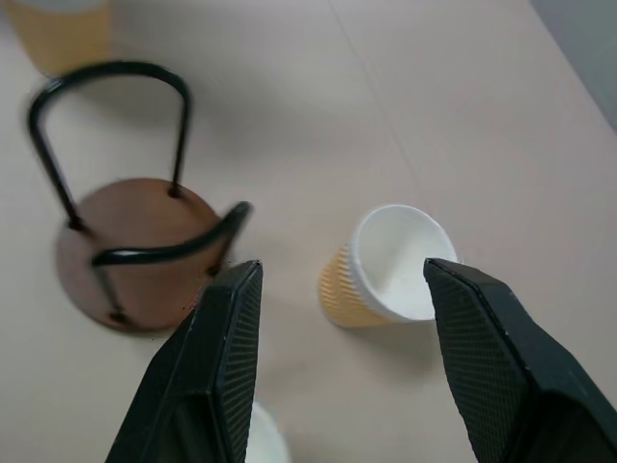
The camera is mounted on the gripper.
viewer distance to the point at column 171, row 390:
60 millimeters.
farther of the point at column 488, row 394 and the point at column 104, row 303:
The point at column 104, row 303.
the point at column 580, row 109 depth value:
560 millimeters.
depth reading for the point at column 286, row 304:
278 millimeters.
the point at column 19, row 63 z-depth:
272 millimeters.
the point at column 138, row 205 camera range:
254 millimeters.
